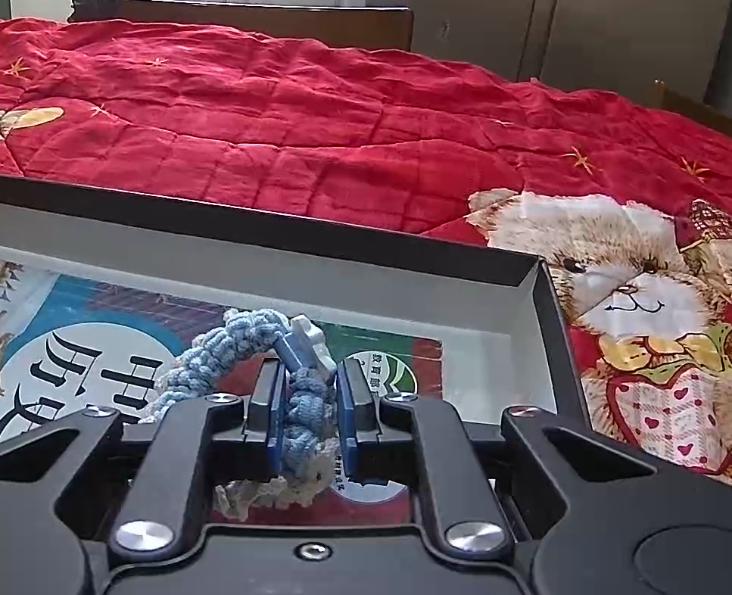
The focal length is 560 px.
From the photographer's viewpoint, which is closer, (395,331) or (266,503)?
(266,503)

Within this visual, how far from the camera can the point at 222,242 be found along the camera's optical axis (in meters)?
0.22

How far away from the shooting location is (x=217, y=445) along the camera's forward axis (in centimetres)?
8.7

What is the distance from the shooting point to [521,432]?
0.275 feet

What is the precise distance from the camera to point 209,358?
14.4cm

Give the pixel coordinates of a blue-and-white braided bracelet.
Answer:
[241,349]

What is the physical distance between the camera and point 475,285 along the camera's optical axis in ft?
0.72

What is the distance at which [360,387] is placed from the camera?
113 mm

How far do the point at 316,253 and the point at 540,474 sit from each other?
0.15 m

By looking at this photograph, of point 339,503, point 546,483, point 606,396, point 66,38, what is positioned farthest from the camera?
point 66,38

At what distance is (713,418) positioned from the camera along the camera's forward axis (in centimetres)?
19.8

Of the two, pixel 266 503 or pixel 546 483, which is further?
pixel 266 503

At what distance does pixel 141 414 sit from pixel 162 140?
208 mm

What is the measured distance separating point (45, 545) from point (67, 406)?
135 millimetres

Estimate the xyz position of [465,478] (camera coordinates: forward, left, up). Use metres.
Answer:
(0.072, -0.013, -0.024)

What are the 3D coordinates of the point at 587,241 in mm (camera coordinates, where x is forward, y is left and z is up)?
(294, -122, 29)

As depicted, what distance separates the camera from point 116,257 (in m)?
0.22

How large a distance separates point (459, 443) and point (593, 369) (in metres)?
0.16
